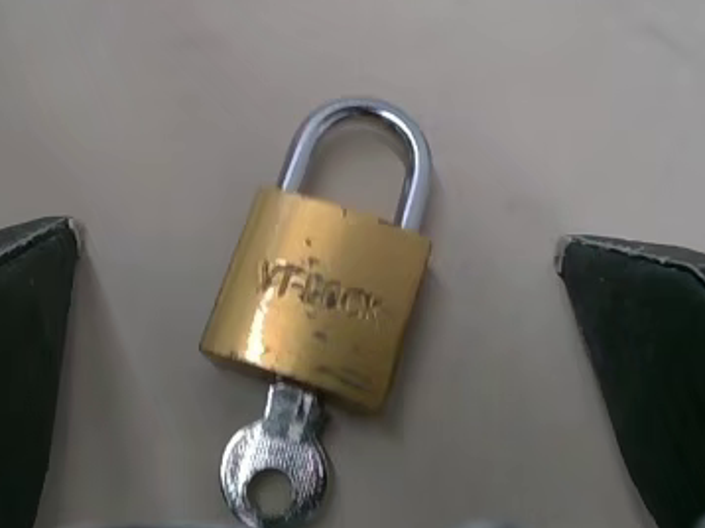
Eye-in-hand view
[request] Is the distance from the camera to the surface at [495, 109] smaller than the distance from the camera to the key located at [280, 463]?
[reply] No.
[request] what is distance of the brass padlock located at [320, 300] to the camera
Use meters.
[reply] 0.094 m.
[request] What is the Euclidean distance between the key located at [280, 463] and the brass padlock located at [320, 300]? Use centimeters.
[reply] 2.0 cm.
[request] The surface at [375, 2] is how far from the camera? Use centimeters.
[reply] 12.0 cm.
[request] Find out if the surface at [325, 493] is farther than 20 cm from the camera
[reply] No.
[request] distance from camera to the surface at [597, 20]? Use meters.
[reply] 0.122 m.
